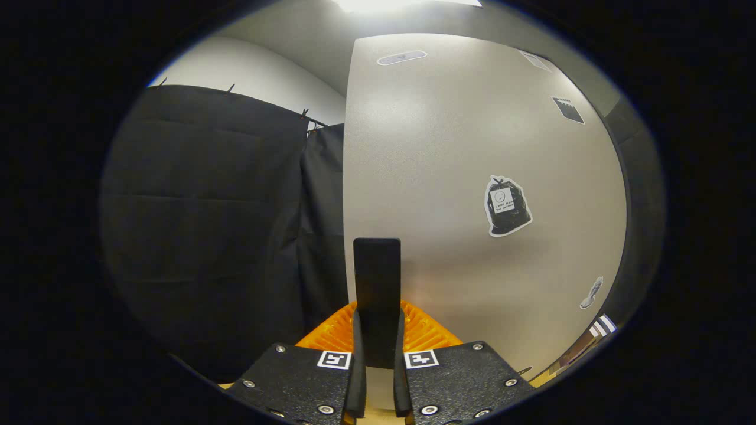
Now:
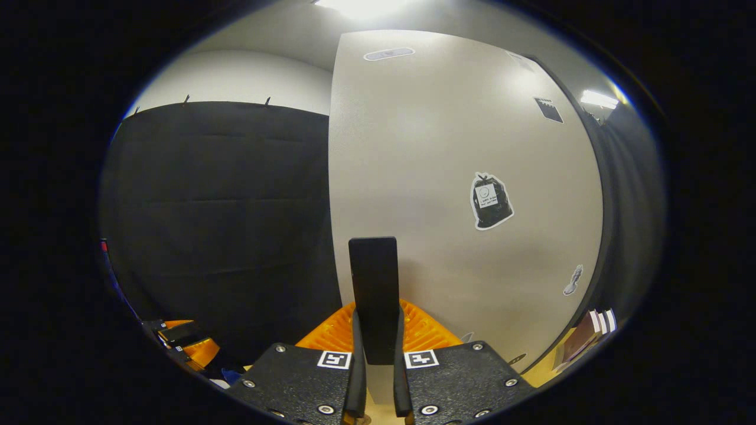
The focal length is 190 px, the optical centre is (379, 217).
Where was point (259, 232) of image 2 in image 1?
[207, 233]
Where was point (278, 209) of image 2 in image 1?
[226, 208]
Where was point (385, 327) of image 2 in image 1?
on the gripper
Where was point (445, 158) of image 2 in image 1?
[452, 153]
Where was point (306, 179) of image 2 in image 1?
[256, 176]
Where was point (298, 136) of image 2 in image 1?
[253, 128]
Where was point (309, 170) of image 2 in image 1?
[259, 166]
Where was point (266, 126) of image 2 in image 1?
[224, 116]
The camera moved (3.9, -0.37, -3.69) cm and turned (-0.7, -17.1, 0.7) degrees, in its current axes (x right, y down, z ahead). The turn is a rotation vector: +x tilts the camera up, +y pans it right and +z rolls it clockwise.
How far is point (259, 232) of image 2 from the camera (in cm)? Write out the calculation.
In image 1: (207, 233)
Lens distortion: too large to triangulate
Depth: about 75.8 cm
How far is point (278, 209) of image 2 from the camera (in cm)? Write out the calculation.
In image 1: (226, 208)
Lens distortion: too large to triangulate
Depth: about 83.9 cm
